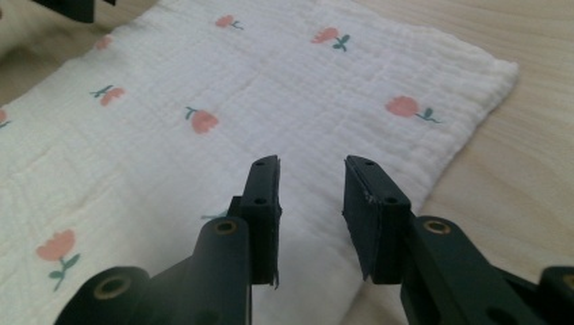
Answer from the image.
Operator: Measure how far the surface at (156, 35) and the cloth located at (312, 197) are from each other. (in centimeters) Roughly is fine.
Robot: approx. 20 centimeters
Operator: What's the depth of the cloth located at (312, 197) in this frame in centimeters? Roughly is fine.
Robot: approx. 14 centimeters
Operator: What's the distance from my viewpoint to the surface at (156, 35) in centimeters? Roughly is fine.
Robot: approx. 24 centimeters
Operator: Which is closest to the camera between the surface at (511, 251) and the surface at (402, 249)?
Robot: the surface at (402, 249)
Operator: What's the camera's distance to the surface at (330, 274) in centimeters? Roughly is fine.
Robot: approx. 12 centimeters
